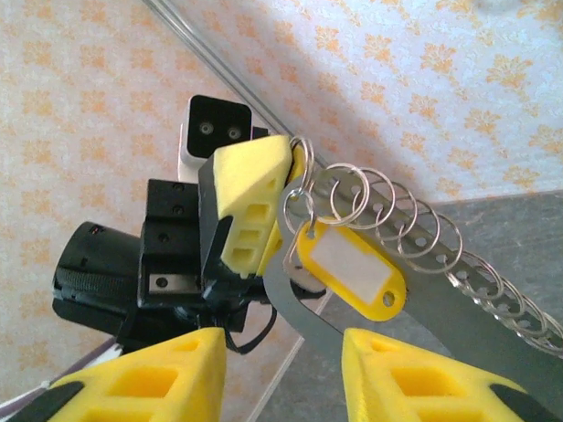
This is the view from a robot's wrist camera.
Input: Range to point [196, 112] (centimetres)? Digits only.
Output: 22.2
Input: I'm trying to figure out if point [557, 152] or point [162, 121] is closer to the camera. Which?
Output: point [557, 152]
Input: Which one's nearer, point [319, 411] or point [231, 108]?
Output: point [231, 108]
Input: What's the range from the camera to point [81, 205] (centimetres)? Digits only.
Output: 69.7
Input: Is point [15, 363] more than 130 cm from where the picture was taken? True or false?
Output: false
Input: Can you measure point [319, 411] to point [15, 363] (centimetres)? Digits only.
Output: 54.7
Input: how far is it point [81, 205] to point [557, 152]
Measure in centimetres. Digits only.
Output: 81.8
